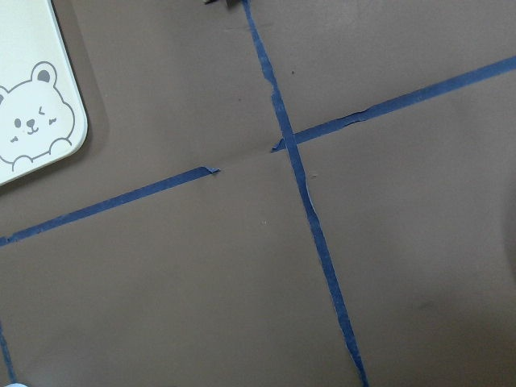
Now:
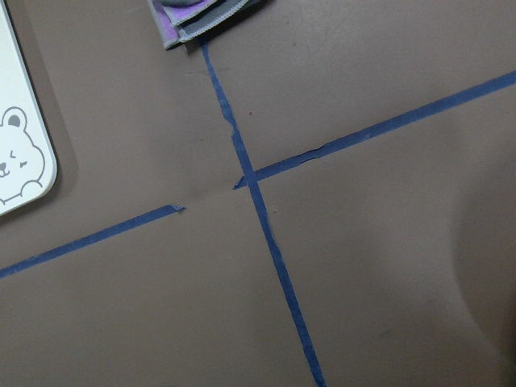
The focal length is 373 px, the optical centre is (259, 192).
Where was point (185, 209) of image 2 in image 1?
[219, 171]
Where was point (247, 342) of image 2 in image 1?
[280, 309]
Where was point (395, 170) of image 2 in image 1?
[446, 135]
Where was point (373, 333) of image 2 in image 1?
[413, 304]
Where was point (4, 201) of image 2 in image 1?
[32, 159]
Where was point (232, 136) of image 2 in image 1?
[272, 96]
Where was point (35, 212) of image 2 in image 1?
[64, 171]
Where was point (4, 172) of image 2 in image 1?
[32, 129]
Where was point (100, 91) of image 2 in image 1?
[134, 46]
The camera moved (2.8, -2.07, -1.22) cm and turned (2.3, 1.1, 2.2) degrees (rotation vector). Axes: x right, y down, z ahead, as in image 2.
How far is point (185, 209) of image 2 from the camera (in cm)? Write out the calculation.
Same point in image 1: (219, 171)
Lens distortion: small
Corrected for the turn = (219, 171) rotated by (-2.3, -1.1, -2.2) degrees = (211, 188)
Shift in x = 211 - 185 = 26 px
Pixels from centre = 211 - 259 = -48 px
Depth = (focal length · move right - pixels from centre · move ahead) / shift = (373 · 2.8 - (-48) · (-1.22)) / 26 = (1044.4 - 58.56) / 26 = 985.84 / 26 = 37.9 cm
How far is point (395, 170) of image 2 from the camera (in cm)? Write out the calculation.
Same point in image 1: (446, 135)
Lens distortion: small
Corrected for the turn = (446, 135) rotated by (-2.3, -1.1, -2.2) degrees = (434, 144)
Shift in x = 434 - 395 = 39 px
Pixels from centre = 434 - 259 = 175 px
Depth = (focal length · move right - pixels from centre · move ahead) / shift = (373 · 2.8 - 175 · (-1.22)) / 39 = (1044.4 - (-213.5)) / 39 = 1257.9 / 39 = 32.3 cm
